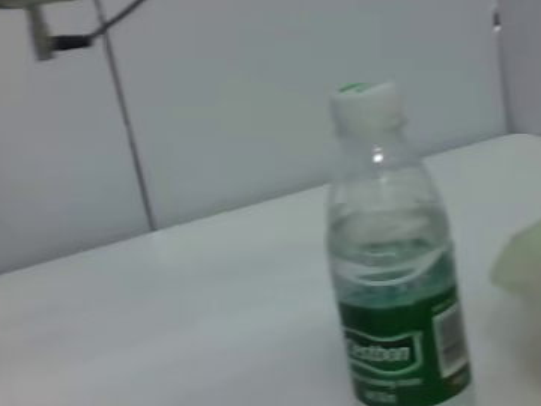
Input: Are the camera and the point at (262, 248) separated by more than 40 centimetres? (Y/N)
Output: Y
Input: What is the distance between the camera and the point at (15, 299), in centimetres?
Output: 77.4 centimetres
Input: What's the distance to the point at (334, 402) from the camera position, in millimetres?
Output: 499 millimetres
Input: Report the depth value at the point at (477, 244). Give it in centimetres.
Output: 68.4 centimetres
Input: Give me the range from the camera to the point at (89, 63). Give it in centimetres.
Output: 84.8 centimetres
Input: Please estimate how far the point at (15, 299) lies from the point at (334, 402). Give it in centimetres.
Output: 36.9 centimetres
